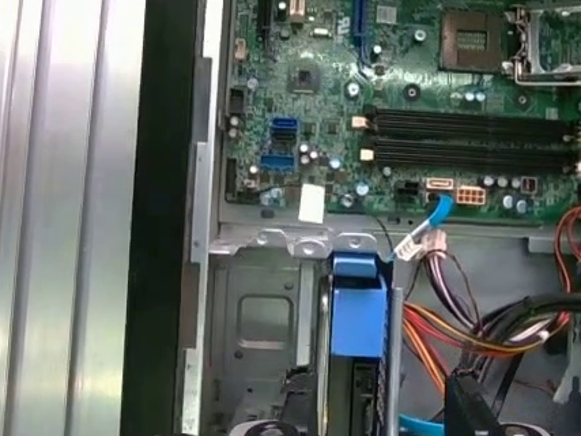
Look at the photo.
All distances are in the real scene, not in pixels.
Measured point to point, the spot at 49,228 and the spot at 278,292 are 0.162 m apart.
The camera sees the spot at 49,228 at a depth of 0.383 m.
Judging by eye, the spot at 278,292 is 0.372 m from the camera.
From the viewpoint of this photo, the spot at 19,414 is 0.383 m away.
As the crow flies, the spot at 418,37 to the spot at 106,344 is 0.294 m.
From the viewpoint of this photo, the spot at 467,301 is 0.358 m away.
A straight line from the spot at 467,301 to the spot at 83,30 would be 0.323 m long.
